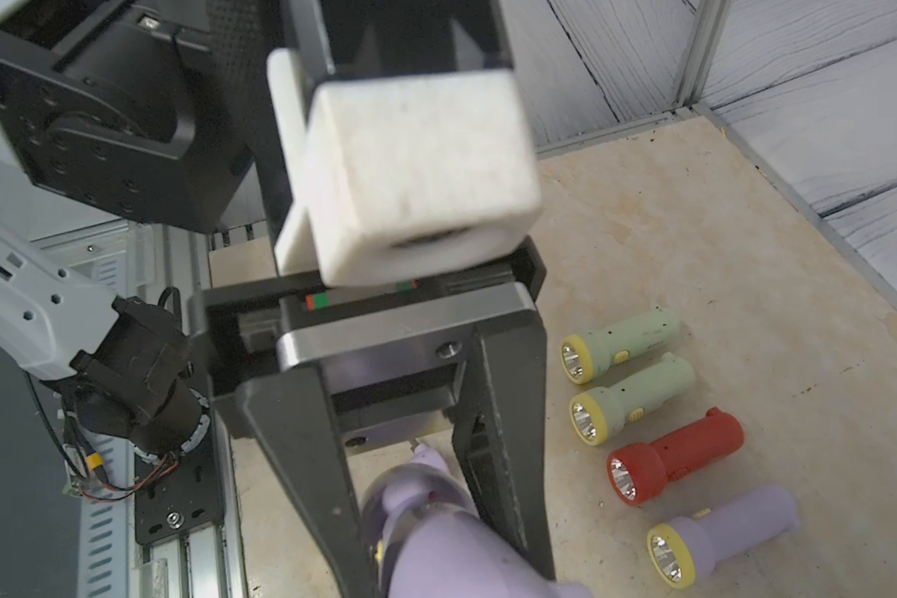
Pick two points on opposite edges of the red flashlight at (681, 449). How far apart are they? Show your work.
Physical span ≈ 12.4 cm
Opposite edges: (614, 485), (737, 420)
Span in the image = √((737 − 614)² + (485 − 420)²) = 139 px
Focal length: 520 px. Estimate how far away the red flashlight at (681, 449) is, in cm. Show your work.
Distance from the camera = focal length × physical span / span in the image = 520 × 12.4 / 139 = 46.4 cm
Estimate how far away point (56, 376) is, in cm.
36.5
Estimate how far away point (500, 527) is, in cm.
15.1
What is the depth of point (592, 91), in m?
0.718
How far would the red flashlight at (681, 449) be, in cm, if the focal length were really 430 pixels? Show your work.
Distance from the camera = focal length × physical span / span in the image = 430 × 12.4 / 139 = 38.4 cm
